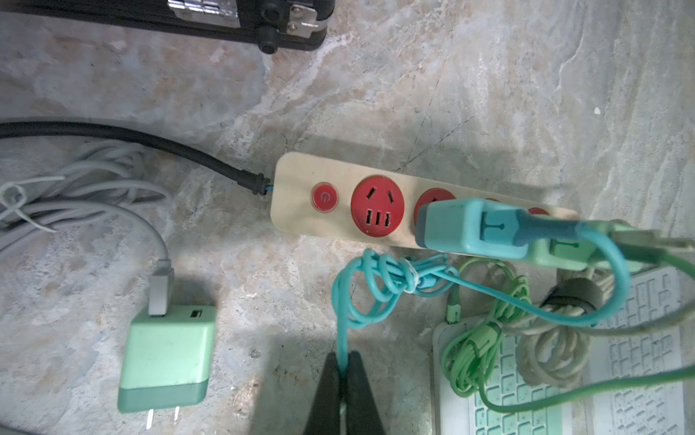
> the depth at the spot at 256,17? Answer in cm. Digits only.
13.9
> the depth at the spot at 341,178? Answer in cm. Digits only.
15.5
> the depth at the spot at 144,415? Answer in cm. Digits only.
15.6
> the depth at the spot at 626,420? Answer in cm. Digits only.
26.3
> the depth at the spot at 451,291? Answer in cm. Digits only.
20.8
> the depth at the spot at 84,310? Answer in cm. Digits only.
14.7
